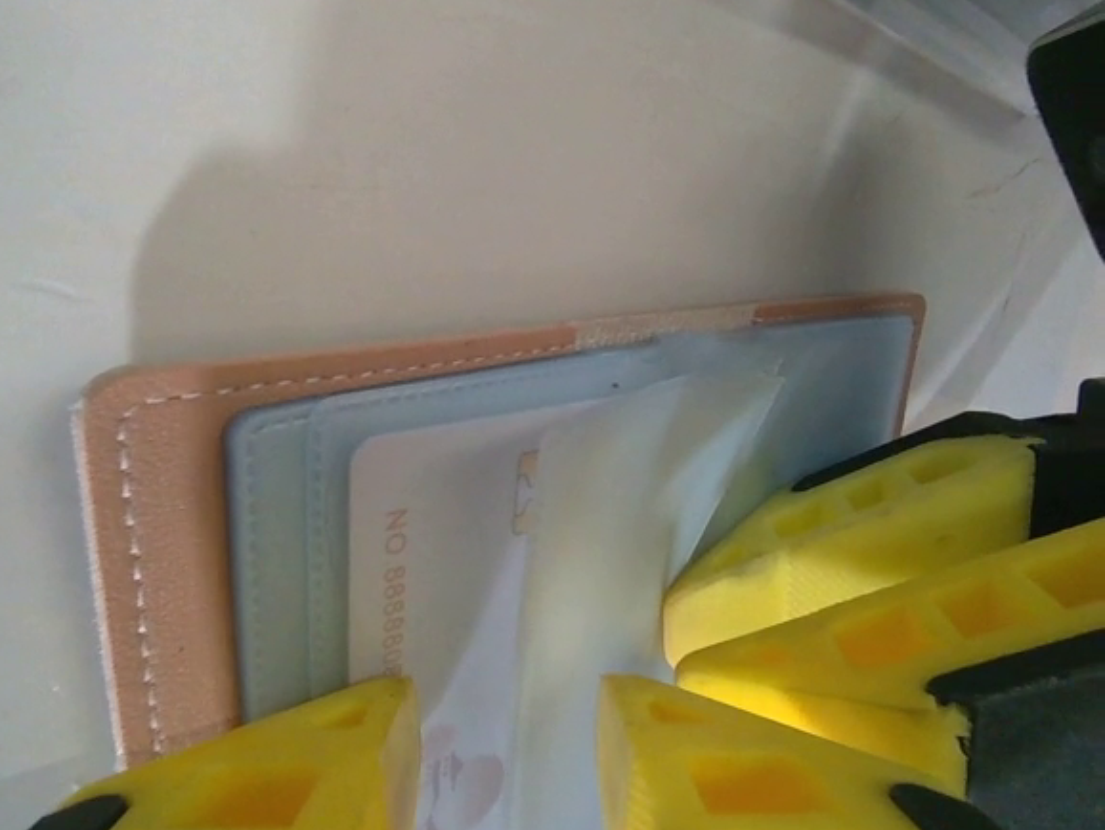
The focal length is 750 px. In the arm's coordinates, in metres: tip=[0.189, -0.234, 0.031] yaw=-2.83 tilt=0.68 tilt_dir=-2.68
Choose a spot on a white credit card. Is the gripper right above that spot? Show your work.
White credit card: at (440, 496)
Going straight down, the gripper lands at: (453, 667)
Error right in the image ≈ -0.002 m
Error up in the image ≈ 0.026 m
Image right, in the arm's axes = (cos(yaw), sin(yaw)) = (cos(-2.83), sin(-2.83)) = (-0.952, -0.307)
Image up, in the arm's axes = (-sin(yaw), cos(yaw)) = (0.307, -0.952)
Move = error right × image right + error up × image up = -0.002 × (-0.952, -0.307) + 0.026 × (0.307, -0.952) = (0.010, -0.024) m
Goal = tip + move = (0.189, -0.234) + (0.010, -0.024) = (0.199, -0.258) m
Length of the move = √(0.010² + (-0.024)²) = 0.026 m
Lined up (within 0.02 m)? 0.026 ≥ 0.02, so no
